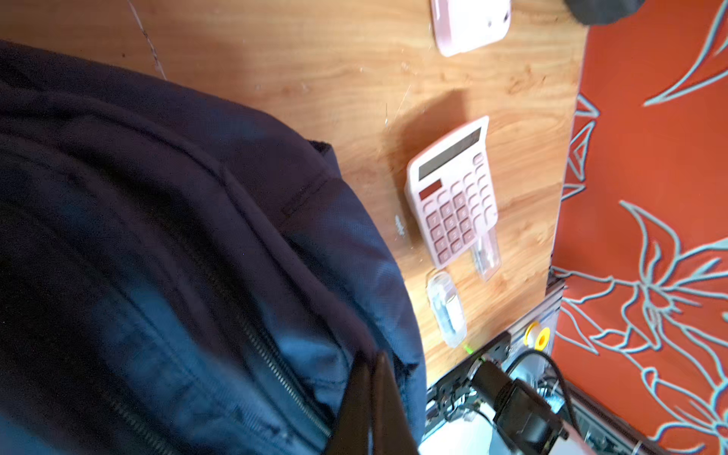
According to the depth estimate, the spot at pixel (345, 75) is 9.2 inches from the camera.
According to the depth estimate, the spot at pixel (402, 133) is 11.1 inches from the camera.
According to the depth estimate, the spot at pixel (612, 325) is 22.1 inches from the camera.
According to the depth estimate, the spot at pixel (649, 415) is 21.5 inches from the camera.
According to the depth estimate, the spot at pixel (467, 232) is 13.0 inches from the camera.
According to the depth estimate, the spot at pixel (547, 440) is 14.4 inches from the camera.
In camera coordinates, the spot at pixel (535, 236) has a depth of 19.2 inches.
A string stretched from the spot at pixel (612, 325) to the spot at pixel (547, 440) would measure 13.8 inches.
